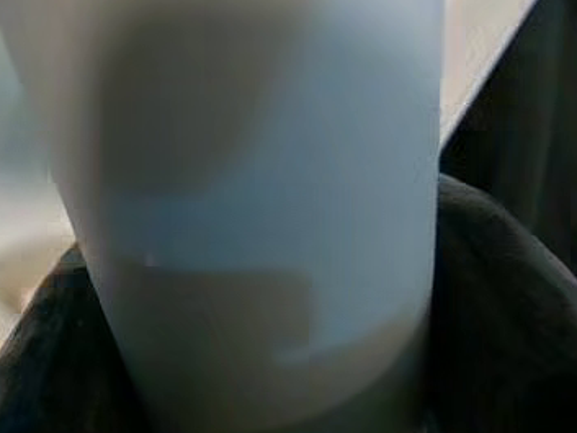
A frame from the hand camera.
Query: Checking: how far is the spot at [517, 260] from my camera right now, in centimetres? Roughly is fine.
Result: 7
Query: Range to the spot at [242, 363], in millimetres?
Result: 61
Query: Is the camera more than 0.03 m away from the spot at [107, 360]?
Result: yes
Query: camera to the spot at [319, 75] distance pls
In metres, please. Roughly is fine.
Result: 0.05
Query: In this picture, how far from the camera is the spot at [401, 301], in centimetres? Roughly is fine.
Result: 6
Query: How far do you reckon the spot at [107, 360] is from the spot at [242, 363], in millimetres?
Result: 14
